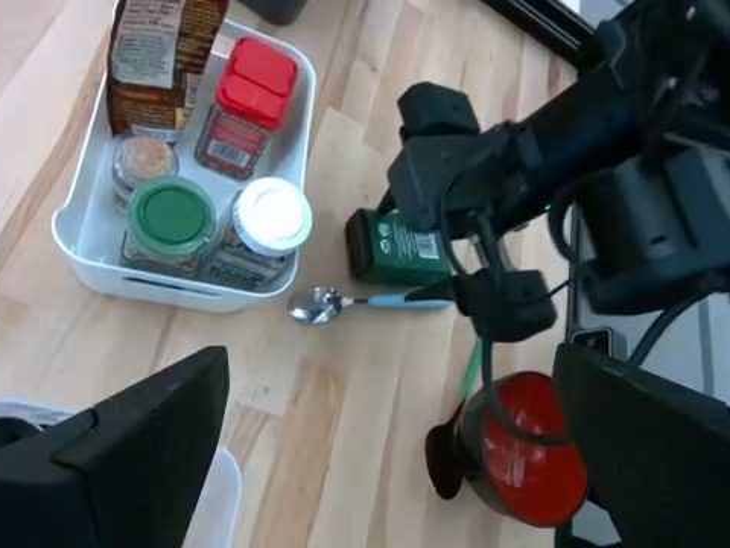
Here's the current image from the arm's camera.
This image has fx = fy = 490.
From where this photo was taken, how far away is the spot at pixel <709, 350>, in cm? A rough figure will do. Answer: Approx. 217 centimeters
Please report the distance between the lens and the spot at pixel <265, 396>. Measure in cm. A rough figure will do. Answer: Approx. 36 centimeters
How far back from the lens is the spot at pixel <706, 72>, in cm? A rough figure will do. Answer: Approx. 22 centimeters
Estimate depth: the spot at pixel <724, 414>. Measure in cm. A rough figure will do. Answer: Approx. 7 centimeters
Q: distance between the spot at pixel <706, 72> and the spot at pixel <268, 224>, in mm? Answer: Approx. 218 millimeters
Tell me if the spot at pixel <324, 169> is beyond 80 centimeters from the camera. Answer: No
